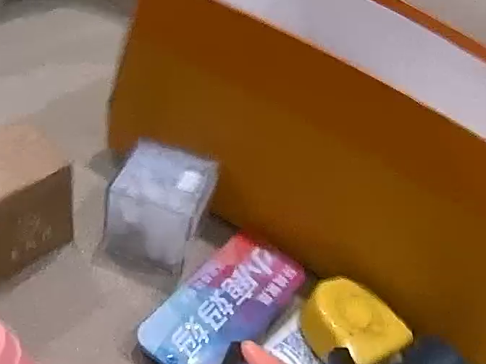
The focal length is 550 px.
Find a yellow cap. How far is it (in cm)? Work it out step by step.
Position in the image: (342, 312)
Opposite edges: (313, 292), (381, 360)
Apparent span = √((381 − 313)² + (360 − 292)²) = 96 px
Actual span ≈ 4.4 cm
Depth = focal length × actual span / apparent span = 550 × 4.4 / 96 = 25.2 cm
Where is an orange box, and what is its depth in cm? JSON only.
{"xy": [379, 156], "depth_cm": 23.6}
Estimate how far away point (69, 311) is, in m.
0.227
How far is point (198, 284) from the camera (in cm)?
25.0
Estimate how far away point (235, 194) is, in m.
0.279
